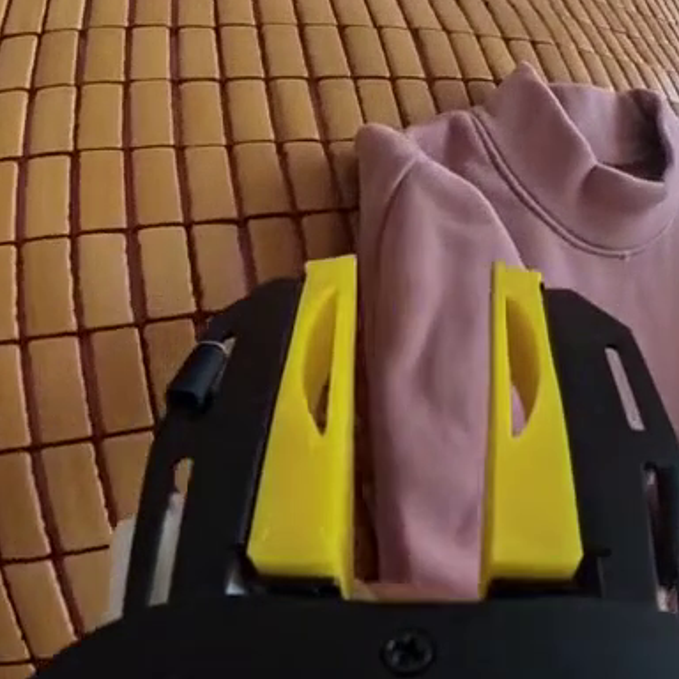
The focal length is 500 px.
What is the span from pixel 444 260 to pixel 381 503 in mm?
108

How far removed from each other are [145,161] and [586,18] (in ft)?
1.36

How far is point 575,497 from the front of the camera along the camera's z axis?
0.225ft

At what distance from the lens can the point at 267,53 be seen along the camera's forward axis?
26.5cm

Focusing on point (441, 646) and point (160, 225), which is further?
point (160, 225)

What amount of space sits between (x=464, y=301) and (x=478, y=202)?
46 millimetres

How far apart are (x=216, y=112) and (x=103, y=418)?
16.3 cm

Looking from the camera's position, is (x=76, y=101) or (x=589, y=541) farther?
(x=76, y=101)

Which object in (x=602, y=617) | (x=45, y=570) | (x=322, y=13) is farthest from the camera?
(x=322, y=13)

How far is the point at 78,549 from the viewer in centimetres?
18.9

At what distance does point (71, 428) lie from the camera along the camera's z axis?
199 millimetres

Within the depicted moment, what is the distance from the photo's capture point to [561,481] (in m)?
0.07

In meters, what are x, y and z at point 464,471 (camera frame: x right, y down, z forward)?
(0.052, 0.058, 0.211)

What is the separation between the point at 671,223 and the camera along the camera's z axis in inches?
12.17

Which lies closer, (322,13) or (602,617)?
(602,617)

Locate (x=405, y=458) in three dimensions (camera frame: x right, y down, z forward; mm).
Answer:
(27, 50, 207)

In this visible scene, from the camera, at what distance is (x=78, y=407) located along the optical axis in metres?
0.20

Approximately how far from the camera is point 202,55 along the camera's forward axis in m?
0.25

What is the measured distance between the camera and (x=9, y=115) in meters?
0.22

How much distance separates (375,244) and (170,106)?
0.14 m

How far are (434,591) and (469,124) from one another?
0.796ft

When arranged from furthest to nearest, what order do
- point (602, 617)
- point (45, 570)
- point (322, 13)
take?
point (322, 13) > point (45, 570) > point (602, 617)

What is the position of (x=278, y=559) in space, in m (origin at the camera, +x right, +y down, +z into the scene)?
(-0.009, 0.031, 0.068)
